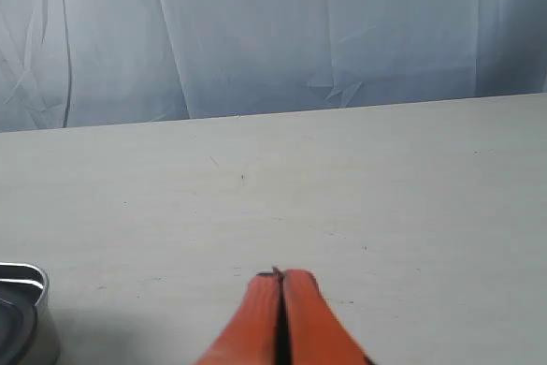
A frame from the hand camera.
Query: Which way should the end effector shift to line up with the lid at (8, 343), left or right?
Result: Left
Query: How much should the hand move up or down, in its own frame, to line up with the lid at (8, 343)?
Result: 118 mm down
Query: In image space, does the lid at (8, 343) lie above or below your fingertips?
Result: Below
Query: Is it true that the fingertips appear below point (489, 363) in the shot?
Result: No
